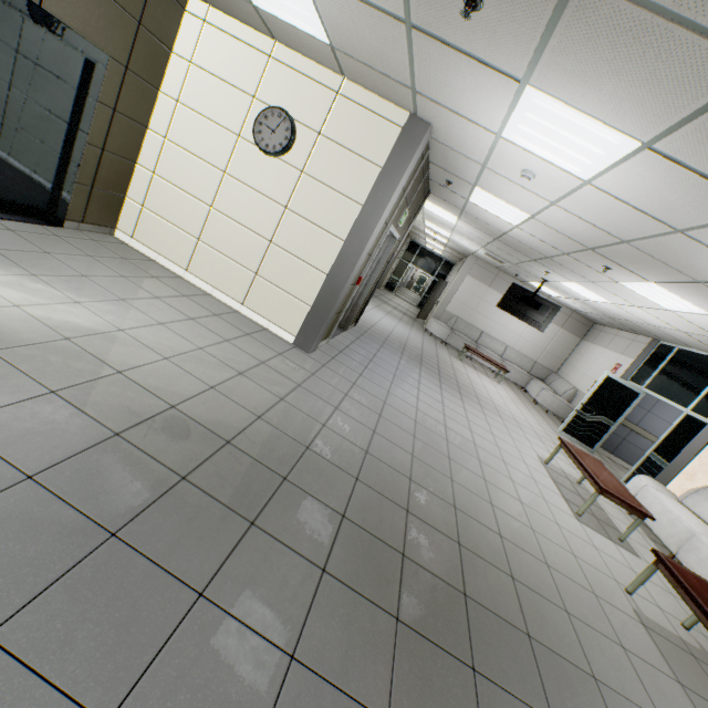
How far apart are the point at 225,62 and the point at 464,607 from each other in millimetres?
6378

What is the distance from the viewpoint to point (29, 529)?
1.52m

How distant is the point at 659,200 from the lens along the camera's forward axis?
10.3ft

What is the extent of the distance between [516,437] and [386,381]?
300 cm

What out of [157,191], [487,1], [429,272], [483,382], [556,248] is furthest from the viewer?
[429,272]

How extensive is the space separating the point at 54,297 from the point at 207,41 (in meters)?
3.89

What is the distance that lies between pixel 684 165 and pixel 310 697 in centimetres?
398

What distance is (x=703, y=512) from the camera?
5.55 meters

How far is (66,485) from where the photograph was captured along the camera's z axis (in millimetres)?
1763

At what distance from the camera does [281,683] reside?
4.89ft

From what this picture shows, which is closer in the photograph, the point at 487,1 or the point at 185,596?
the point at 185,596

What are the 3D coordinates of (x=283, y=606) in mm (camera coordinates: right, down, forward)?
(-352, 1267, 1774)

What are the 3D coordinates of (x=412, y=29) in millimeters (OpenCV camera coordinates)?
(454, -2538, 2768)

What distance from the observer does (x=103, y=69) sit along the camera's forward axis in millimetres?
4051

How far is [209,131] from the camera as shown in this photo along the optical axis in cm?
480

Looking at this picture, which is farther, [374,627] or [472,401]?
[472,401]

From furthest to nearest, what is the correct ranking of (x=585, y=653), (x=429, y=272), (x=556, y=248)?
(x=429, y=272)
(x=556, y=248)
(x=585, y=653)

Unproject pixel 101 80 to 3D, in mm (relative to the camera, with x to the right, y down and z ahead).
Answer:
(-2923, -3166, 4094)

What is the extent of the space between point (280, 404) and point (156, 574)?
195 cm

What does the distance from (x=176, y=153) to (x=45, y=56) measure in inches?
58.8

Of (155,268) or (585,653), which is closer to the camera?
(585,653)

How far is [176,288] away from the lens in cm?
478

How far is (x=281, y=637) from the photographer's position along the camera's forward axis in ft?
5.40
